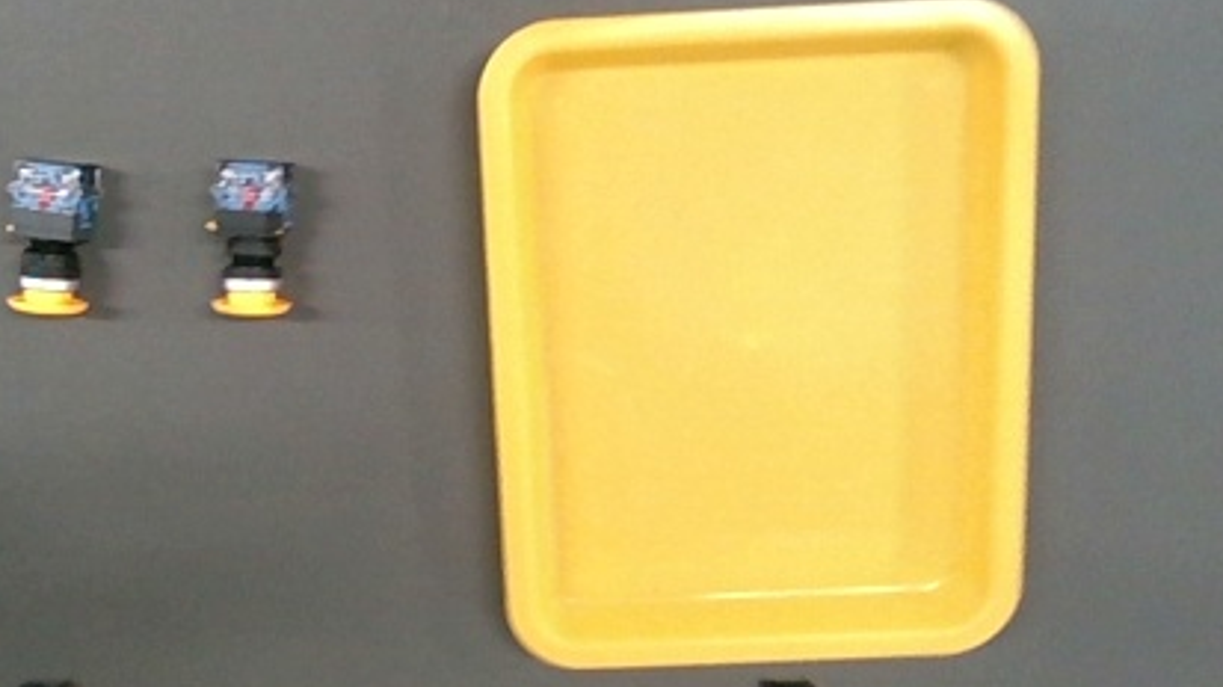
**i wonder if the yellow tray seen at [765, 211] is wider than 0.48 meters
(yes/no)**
no

